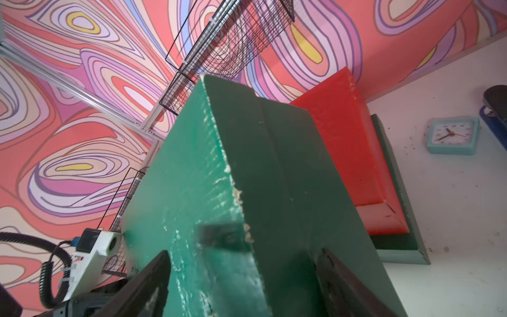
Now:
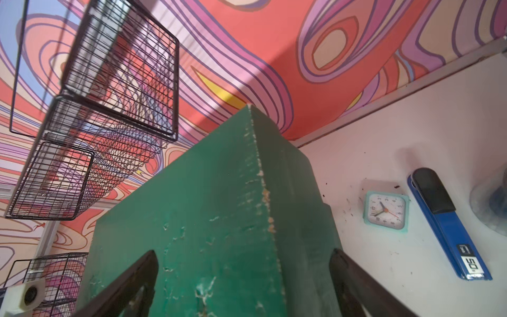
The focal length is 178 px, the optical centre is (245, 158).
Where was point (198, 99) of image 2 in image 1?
[283, 49]
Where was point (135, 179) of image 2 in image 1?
hidden
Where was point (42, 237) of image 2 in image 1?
[146, 161]
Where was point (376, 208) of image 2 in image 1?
[442, 134]
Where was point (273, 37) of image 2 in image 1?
out of view
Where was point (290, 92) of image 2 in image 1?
[362, 43]
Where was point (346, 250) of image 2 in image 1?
[405, 176]
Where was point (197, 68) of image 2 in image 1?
hidden
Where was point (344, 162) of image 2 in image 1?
[409, 109]
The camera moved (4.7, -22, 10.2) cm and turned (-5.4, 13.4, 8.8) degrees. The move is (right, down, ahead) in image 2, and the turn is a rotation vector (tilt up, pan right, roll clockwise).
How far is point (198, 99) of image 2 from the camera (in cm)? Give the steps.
Same point in image 1: (283, 49)
Lens distortion: small, but non-square pixels can throw off triangulation
Estimated depth: about 37.1 cm
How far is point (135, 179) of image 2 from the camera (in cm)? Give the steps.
Same point in image 1: hidden, so can't triangulate
Estimated depth: about 65.2 cm
